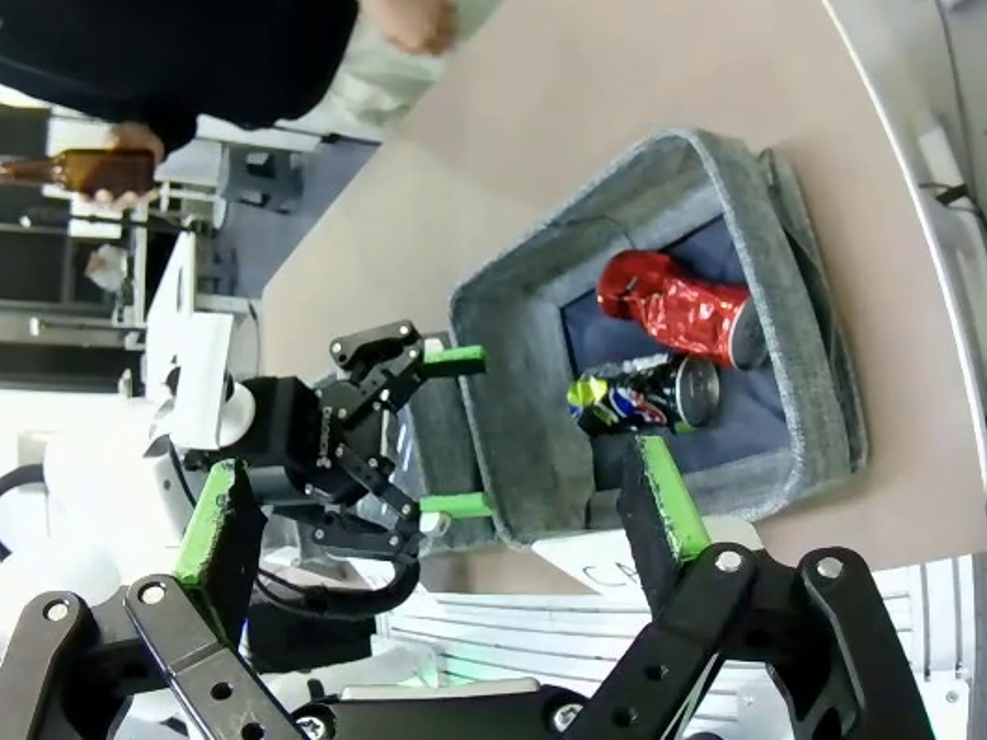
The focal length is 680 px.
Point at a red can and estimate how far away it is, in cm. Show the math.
Position in the image: (675, 306)
Opposite edges: (667, 349), (698, 277)
Apparent size = sqrt((698 - 667)^2 + (349 - 277)^2) = 78 px
Real size: about 5.1 cm
Distance = focal length * real size / apparent size = 680 * 5.1 / 78 = 44.5 cm
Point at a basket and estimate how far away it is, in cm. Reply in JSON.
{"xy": [818, 388], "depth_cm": 31.1}
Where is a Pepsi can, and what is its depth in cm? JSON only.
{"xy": [647, 396], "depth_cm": 43.5}
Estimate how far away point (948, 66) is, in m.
0.85
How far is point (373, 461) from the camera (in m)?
0.40
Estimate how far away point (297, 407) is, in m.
0.39
